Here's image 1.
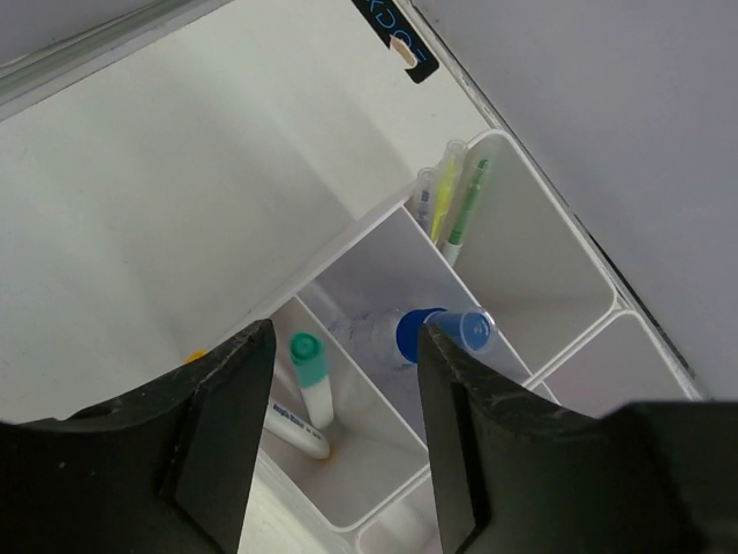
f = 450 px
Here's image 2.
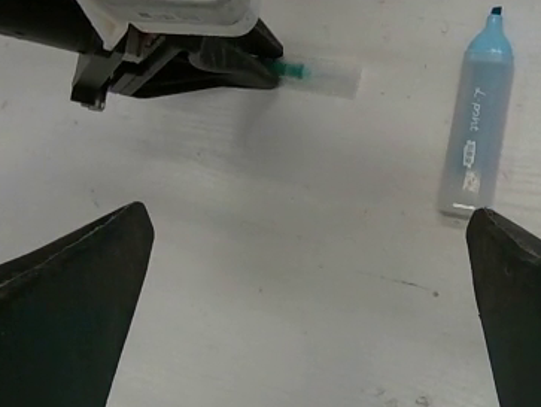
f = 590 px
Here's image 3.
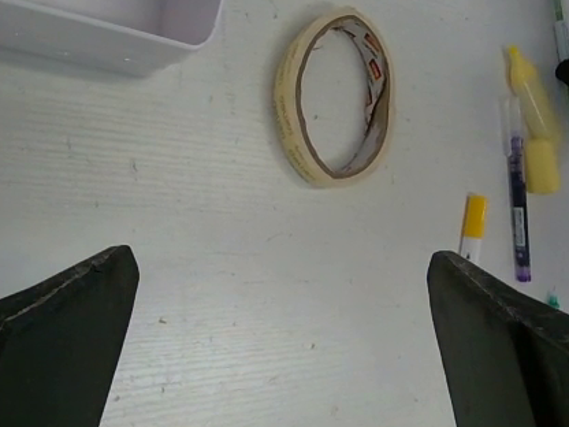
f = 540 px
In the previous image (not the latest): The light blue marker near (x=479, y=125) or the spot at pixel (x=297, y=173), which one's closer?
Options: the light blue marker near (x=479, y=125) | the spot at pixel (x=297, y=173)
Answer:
the light blue marker near (x=479, y=125)
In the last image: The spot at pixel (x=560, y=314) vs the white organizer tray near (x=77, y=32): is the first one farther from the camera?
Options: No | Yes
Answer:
No
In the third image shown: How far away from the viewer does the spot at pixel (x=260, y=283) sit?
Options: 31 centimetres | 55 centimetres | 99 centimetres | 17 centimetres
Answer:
31 centimetres
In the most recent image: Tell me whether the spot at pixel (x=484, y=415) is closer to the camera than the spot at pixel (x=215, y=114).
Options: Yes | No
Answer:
Yes
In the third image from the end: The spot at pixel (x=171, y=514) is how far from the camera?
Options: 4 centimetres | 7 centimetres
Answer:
7 centimetres
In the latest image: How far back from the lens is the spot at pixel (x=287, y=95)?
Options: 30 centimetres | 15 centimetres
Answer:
30 centimetres
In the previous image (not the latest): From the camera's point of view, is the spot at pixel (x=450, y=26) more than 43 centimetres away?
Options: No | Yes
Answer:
No
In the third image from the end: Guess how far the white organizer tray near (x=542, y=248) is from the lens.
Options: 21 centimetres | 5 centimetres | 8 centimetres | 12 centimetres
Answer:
21 centimetres
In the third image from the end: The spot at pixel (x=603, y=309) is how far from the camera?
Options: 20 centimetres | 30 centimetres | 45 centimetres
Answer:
20 centimetres
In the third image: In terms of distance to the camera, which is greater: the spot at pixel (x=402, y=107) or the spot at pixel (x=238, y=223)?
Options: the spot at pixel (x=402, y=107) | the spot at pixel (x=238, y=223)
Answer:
the spot at pixel (x=402, y=107)
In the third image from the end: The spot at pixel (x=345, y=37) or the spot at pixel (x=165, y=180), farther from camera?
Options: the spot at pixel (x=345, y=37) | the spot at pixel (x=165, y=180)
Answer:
the spot at pixel (x=345, y=37)
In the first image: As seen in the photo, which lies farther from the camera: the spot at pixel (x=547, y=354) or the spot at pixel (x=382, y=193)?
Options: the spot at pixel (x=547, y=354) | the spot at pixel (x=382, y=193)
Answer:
the spot at pixel (x=382, y=193)
